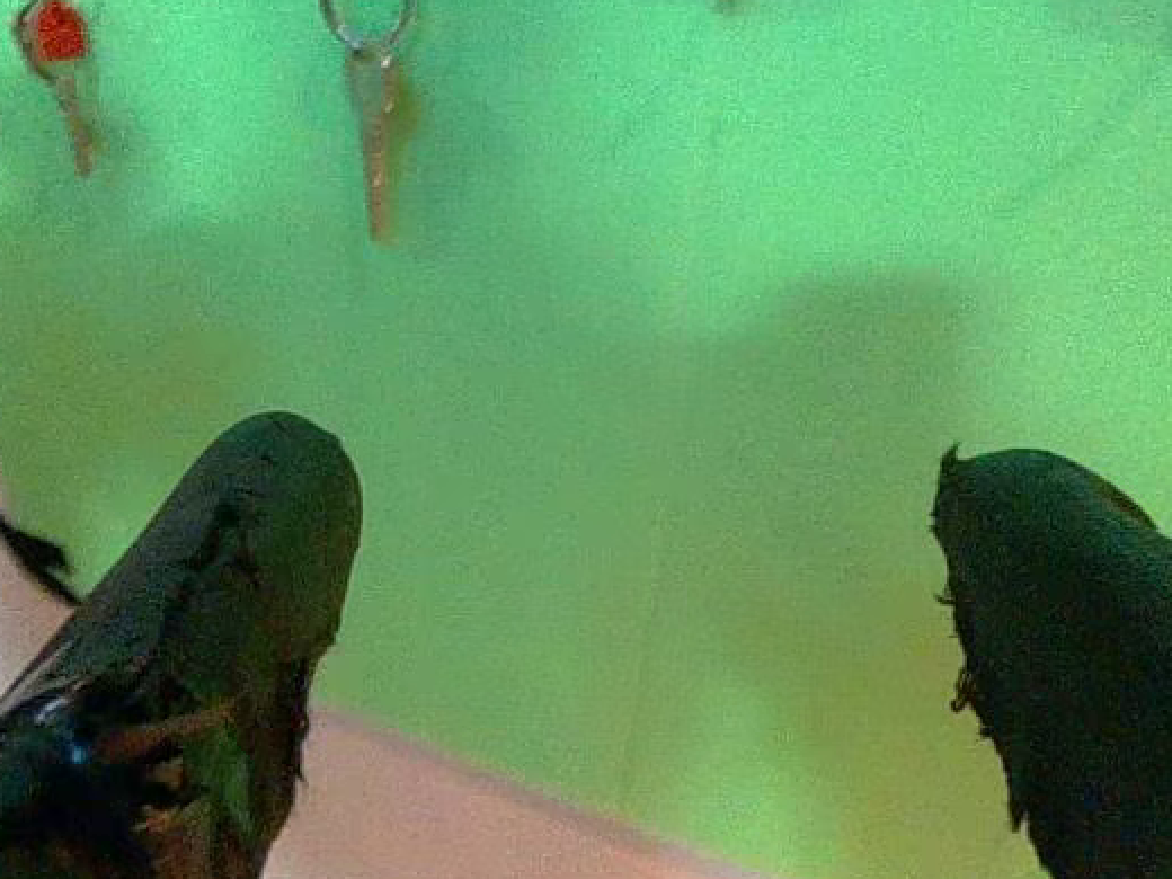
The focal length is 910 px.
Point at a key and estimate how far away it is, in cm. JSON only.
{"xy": [370, 66], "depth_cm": 24.0}
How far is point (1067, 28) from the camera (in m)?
0.182
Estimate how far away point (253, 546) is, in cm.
7.8
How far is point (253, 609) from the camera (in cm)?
7.5
